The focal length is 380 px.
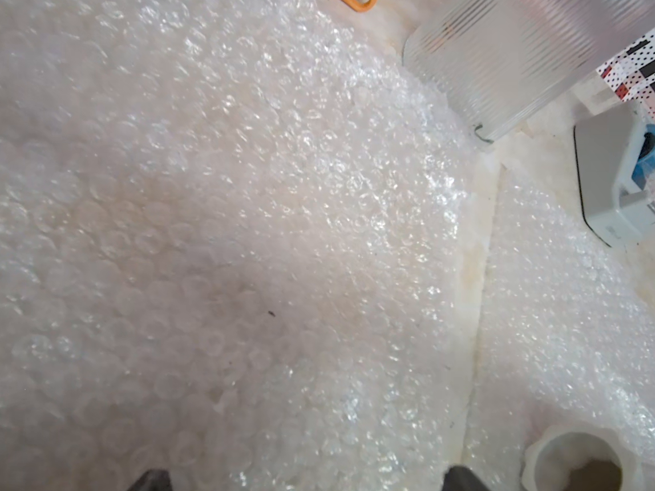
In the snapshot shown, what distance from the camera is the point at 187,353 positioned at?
0.403 feet

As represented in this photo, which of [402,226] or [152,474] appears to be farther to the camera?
[402,226]

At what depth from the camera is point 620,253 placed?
15.23 inches

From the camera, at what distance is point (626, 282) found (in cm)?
37.2

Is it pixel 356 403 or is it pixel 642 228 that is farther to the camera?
pixel 642 228

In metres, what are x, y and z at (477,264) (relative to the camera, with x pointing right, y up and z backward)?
(0.090, -0.012, -0.239)

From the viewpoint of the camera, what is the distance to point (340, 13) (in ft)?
0.769

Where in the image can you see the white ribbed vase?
(582, 481)

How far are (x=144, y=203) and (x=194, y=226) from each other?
0.019m

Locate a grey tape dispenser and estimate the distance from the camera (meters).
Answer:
(616, 170), 0.351 meters

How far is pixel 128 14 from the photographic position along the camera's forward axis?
150 millimetres

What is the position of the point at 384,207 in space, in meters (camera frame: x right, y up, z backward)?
(0.029, 0.018, -0.203)

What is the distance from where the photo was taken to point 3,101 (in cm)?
11.4

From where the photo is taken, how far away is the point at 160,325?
0.121m

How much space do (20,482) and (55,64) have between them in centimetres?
12.1

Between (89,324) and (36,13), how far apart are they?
102mm

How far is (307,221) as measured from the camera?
0.558 feet

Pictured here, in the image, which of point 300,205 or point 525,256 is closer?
point 300,205

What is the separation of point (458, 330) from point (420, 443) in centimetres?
6.3
